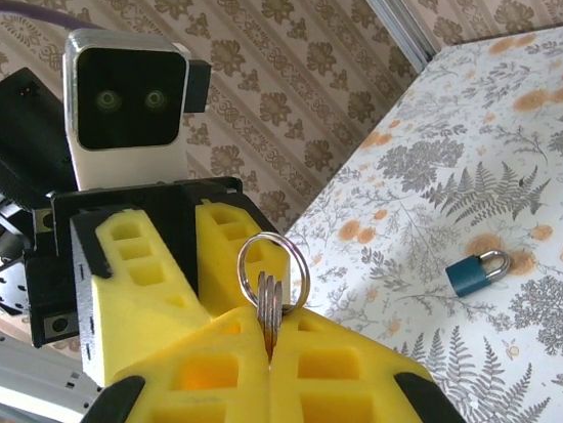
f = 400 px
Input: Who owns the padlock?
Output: Can't tell from the photo.
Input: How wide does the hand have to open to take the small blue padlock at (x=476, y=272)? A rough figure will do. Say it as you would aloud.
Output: Thirty-two millimetres
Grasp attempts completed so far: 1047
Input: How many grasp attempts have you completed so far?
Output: 1047 grasp attempts.
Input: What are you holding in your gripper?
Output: Metal rings.
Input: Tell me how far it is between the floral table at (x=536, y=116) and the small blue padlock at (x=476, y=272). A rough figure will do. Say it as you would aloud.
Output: Two hundred forty-four millimetres
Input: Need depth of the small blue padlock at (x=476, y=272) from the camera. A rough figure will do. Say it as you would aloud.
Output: Four hundred five millimetres
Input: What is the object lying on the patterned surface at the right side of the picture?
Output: It is a small blue padlock with a metal shackle.
